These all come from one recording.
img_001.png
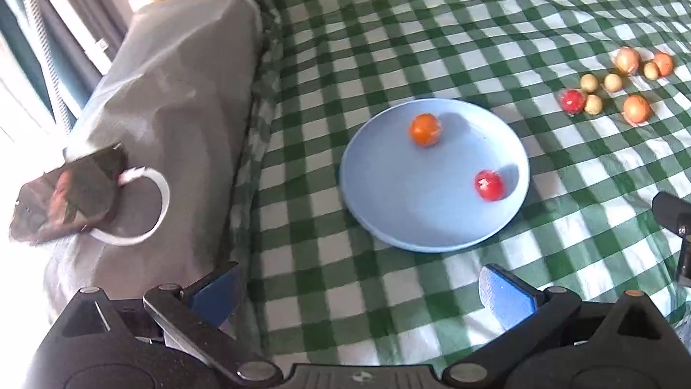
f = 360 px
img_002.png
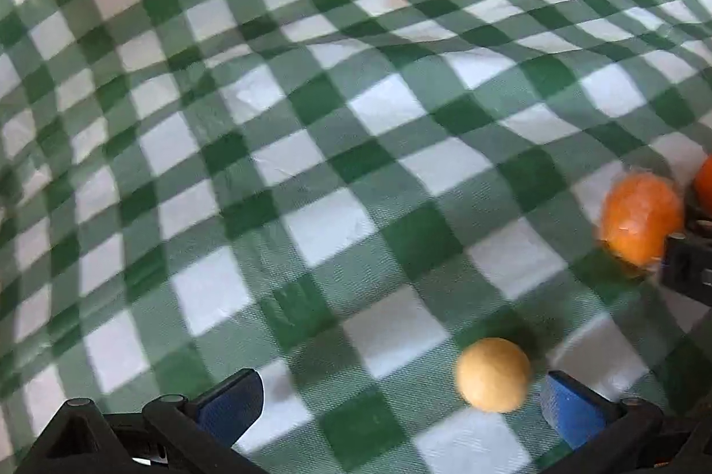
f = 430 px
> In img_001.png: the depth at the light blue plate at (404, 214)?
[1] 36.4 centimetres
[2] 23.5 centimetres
1
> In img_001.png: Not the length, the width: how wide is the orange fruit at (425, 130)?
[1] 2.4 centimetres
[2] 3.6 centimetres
2
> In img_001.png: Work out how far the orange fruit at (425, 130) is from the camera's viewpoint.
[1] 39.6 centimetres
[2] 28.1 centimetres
1
